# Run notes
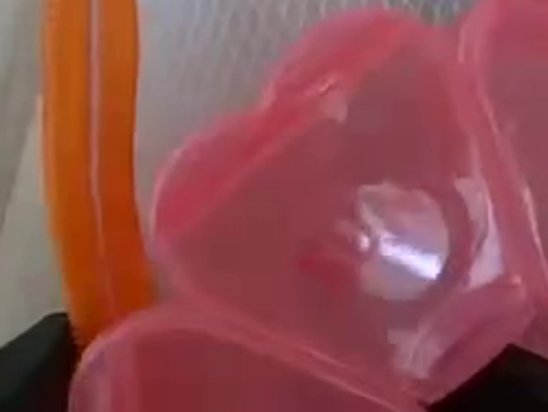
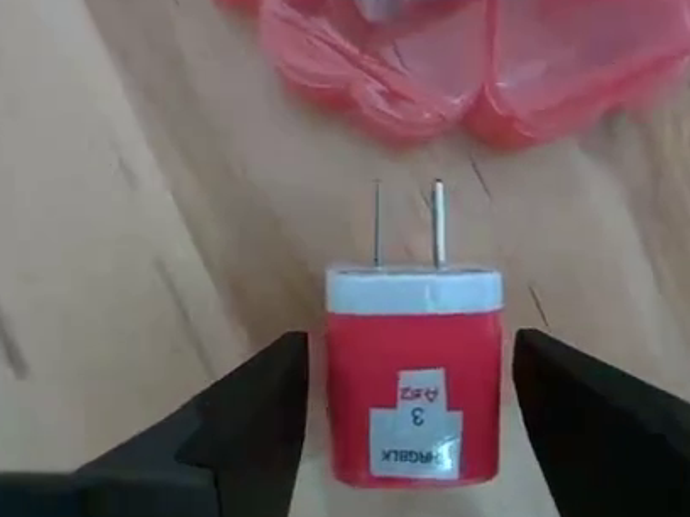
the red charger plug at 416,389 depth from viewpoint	9cm
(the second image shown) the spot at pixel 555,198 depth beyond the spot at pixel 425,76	2cm
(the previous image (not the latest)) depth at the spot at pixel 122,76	10cm
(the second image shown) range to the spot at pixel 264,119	12cm
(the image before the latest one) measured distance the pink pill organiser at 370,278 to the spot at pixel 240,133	2cm
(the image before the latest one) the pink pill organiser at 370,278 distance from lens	9cm
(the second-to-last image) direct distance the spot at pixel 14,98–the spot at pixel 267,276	5cm
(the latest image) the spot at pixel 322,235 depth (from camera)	13cm
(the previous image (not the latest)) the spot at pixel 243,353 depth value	8cm
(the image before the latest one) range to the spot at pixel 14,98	10cm
